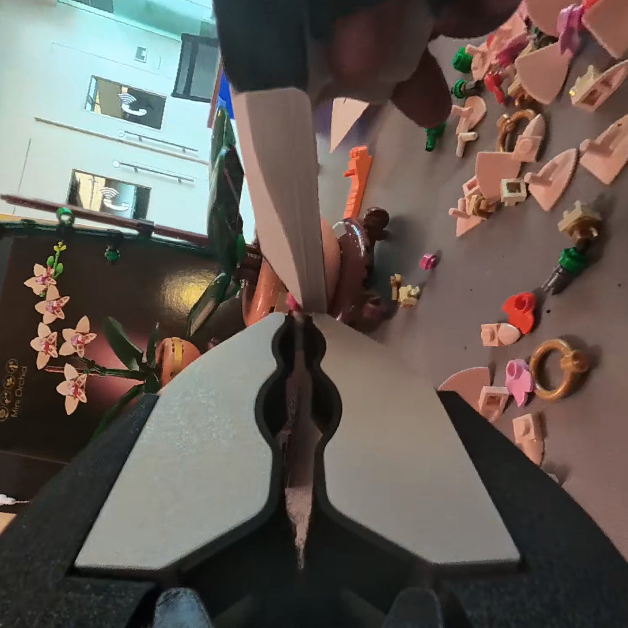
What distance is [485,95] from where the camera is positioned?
0.215m

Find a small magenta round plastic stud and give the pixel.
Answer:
(292, 304)

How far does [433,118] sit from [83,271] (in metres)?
0.330

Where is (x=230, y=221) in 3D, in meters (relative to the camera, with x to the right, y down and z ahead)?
(-0.037, -0.039, 0.204)

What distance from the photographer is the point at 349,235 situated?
0.897 feet

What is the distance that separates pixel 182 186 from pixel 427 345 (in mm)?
5245

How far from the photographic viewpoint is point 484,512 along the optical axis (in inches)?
2.73

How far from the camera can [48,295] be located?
1.280 feet

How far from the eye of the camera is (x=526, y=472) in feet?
0.252

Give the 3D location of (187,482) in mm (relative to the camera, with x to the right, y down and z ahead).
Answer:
(-21, 28, 74)

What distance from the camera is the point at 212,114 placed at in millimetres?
2679

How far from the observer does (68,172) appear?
4665 millimetres

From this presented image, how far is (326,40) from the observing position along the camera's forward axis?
9.6 cm

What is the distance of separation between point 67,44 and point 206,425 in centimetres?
619.6
